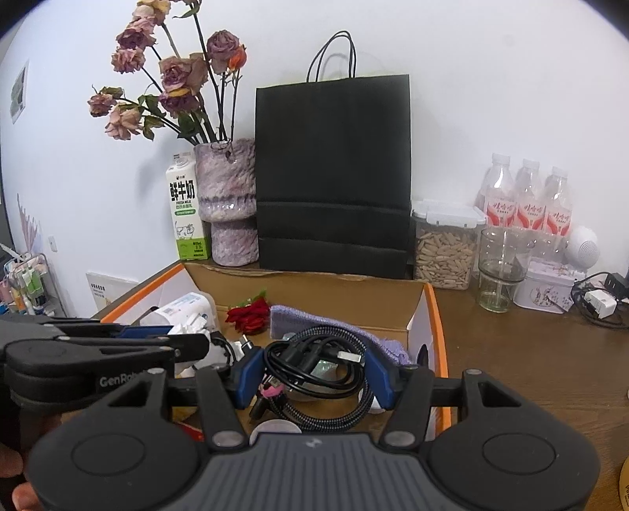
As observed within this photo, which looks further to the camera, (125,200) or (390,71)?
(125,200)

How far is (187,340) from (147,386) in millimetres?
101

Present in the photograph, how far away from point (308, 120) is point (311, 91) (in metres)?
0.05

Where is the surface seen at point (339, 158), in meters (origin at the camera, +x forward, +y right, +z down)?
(0.408, 0.035, -0.186)

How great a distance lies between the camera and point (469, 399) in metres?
0.07

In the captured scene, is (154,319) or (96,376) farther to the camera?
(154,319)

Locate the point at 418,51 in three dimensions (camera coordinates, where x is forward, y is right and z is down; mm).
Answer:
(370, 181, -411)

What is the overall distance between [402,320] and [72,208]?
128.8 cm

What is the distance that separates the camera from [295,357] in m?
0.14

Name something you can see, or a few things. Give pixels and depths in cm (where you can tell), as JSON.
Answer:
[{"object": "brown wooden counter", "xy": [550, 354], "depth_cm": 27.7}, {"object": "empty glass jar", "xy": [499, 271]}, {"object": "small patterned tin", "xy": [547, 289], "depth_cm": 35.1}]

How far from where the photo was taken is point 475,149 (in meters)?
0.42

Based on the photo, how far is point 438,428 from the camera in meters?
0.15

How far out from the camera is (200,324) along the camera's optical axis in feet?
0.86

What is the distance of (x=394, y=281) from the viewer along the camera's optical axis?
320mm

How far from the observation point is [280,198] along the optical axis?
18.33 inches

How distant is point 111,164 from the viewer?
70.5 centimetres

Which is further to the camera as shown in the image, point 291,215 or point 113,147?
point 113,147

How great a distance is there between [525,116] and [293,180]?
43.9cm
